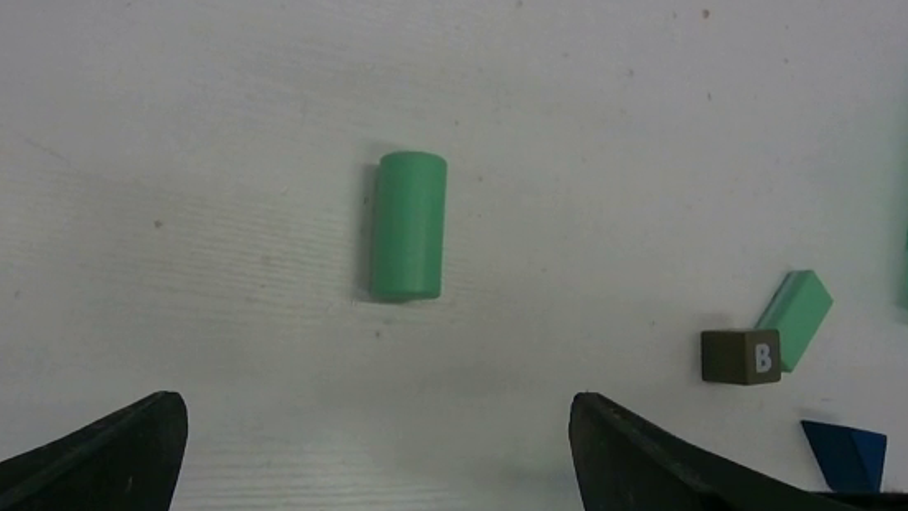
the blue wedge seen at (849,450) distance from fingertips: 37cm
